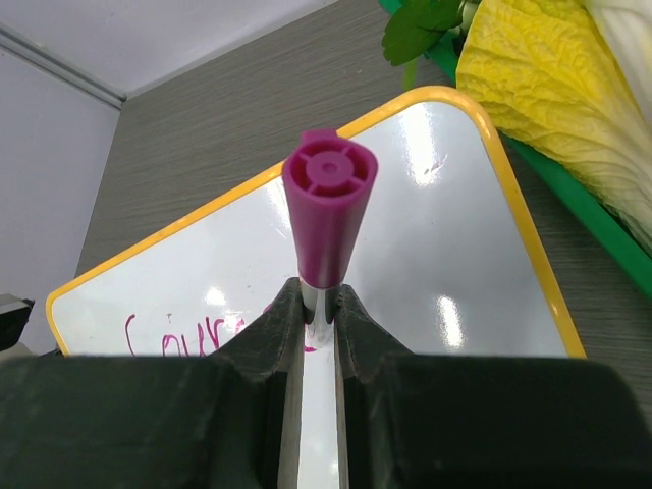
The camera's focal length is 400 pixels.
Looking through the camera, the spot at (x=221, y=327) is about 230 millimeters away.
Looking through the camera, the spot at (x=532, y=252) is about 149 millimeters away.
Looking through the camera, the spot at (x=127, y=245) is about 596 millimeters away.
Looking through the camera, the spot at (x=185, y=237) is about 221 millimeters away.
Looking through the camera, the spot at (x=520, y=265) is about 152 millimeters away.
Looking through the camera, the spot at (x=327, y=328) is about 135 millimeters away.
